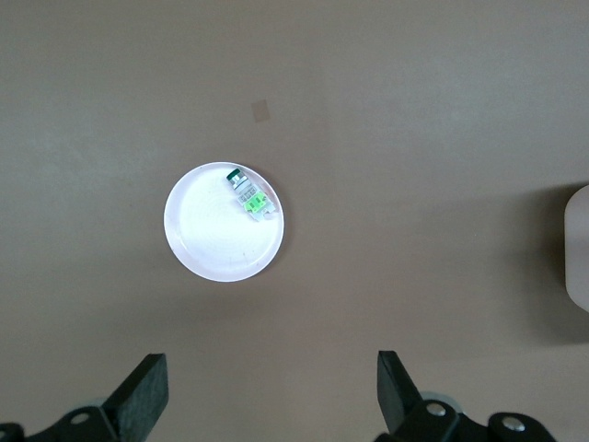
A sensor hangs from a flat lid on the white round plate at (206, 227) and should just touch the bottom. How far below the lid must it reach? 1.4 cm.
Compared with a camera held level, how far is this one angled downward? 82°.
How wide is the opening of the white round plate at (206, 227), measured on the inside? 17.5 cm.
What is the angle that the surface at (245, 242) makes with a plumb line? 89°.
